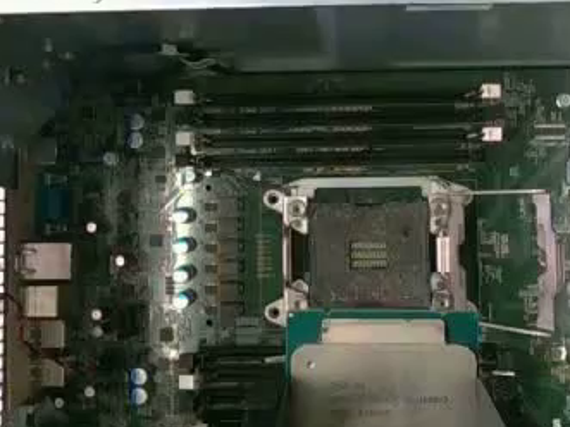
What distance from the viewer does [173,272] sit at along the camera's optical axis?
347 mm

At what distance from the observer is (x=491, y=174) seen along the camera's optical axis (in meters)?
0.331

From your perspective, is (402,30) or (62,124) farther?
(62,124)

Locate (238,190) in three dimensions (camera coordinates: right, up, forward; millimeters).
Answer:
(-23, 12, 344)

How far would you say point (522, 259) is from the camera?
331mm

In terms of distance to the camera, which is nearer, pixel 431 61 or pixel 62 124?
pixel 431 61

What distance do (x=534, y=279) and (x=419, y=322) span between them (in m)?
0.189

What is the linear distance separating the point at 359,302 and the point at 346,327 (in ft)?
0.576

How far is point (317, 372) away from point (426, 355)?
0.083ft

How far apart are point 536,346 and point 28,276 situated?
0.242m

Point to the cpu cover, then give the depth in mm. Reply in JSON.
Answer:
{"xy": [546, 262], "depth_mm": 330}

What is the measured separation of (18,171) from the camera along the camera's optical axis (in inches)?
12.73

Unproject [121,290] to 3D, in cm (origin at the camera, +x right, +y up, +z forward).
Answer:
(-8.0, -3.7, 35.1)

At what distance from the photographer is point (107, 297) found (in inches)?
13.83

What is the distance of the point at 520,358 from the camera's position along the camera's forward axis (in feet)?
1.092

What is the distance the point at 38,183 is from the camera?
0.341 meters

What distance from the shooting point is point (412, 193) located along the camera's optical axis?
334mm

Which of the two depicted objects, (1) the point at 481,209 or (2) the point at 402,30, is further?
(1) the point at 481,209
